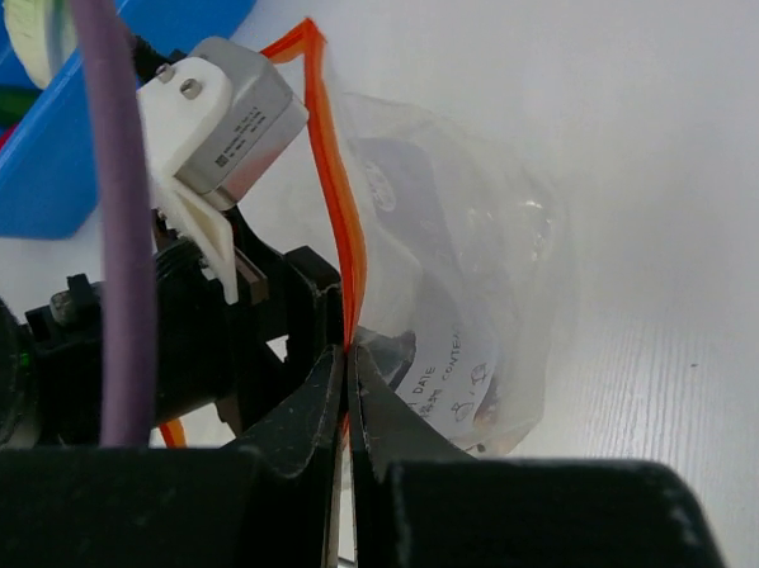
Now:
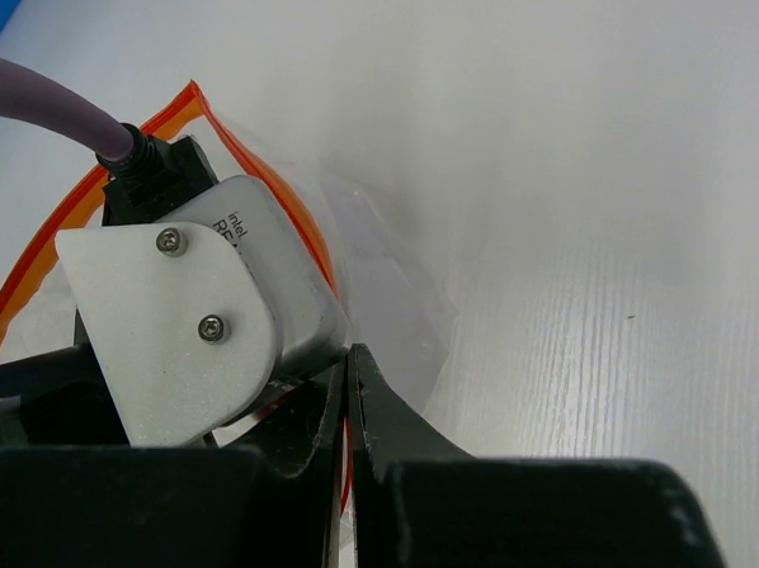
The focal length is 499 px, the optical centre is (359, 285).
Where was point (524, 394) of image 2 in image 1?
[597, 425]
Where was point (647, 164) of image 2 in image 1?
[711, 238]
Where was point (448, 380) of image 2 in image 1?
[530, 408]
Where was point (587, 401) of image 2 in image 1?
[652, 435]
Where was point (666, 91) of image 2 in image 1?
[729, 179]
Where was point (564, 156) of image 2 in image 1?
[638, 227]
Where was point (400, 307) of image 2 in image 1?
[491, 343]
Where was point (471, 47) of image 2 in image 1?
[561, 135]
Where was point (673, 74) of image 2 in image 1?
[735, 165]
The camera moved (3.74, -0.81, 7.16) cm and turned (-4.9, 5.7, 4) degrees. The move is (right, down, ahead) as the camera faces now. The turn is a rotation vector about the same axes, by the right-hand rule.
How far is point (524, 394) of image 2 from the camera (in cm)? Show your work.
In image 1: (597, 425)
Lens distortion: small
Corrected for the turn = (597, 425) rotated by (4.9, -5.7, -4) degrees = (542, 361)
Disparity in y = 361 - 394 = -33 px
Pixels from centre = 361 - 285 = 76 px
Depth = (focal length * move down - pixels from centre * move ahead) / disparity = (499 * (-0.81) - 76 * 7.16) / (-33) = (-404.19 - 544.16) / (-33) = -948.35 / (-33) = 28.7 cm
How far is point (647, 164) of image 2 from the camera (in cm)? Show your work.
In image 1: (711, 238)
Lens distortion: small
Corrected for the turn = (711, 238) rotated by (4.9, -5.7, -4) degrees = (640, 177)
Disparity in y = 177 - 164 = 13 px
Pixels from centre = 177 - 285 = -108 px
Depth = (focal length * move down - pixels from centre * move ahead) / disparity = (499 * (-0.81) - (-108) * 7.16) / 13 = (-404.19 - (-773.28)) / 13 = 369.09 / 13 = 28.4 cm
